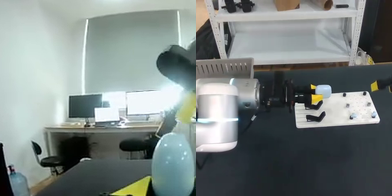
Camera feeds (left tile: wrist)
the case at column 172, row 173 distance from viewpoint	0.09 meters
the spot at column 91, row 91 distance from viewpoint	2.97 meters
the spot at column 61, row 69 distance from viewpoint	2.93 meters
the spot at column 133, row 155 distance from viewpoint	2.24 meters
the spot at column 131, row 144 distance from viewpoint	2.02 meters
